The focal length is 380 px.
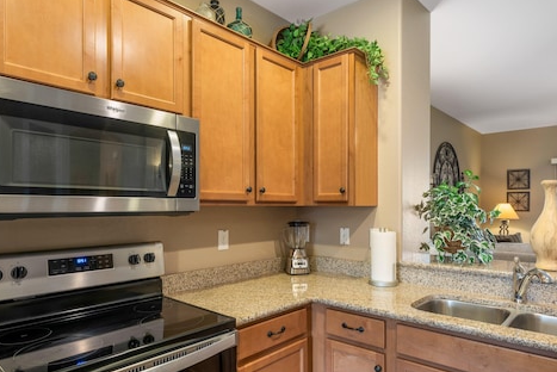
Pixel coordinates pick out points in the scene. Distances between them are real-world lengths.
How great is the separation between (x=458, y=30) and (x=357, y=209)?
169 cm

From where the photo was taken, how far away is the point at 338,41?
7.84 feet

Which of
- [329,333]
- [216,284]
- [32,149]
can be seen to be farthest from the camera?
[216,284]

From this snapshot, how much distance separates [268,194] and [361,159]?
0.60 meters

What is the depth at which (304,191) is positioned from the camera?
2.36m

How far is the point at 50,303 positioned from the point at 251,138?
1.20 metres

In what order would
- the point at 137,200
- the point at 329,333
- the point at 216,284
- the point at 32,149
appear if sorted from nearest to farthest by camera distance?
the point at 32,149 → the point at 137,200 → the point at 329,333 → the point at 216,284

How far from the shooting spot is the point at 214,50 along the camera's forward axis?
1.93 m

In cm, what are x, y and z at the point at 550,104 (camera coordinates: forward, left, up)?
(519, -373, 111)

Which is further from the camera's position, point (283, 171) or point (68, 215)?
point (283, 171)

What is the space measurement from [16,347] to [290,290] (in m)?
1.24

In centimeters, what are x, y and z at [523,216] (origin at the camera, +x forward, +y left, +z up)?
(688, -453, -57)

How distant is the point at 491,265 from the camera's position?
6.79ft

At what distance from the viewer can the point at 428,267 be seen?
2099 millimetres

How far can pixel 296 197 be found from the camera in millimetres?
2316

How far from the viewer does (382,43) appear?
240 cm

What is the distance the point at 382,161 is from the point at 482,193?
19.7 ft

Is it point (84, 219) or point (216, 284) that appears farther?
point (216, 284)

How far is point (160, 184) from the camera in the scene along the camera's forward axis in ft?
5.29

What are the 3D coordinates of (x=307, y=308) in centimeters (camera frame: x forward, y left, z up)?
(190, -15, -63)

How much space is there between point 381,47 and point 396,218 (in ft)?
3.51

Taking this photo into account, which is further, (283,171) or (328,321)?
(283,171)

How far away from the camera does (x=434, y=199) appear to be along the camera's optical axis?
2251mm
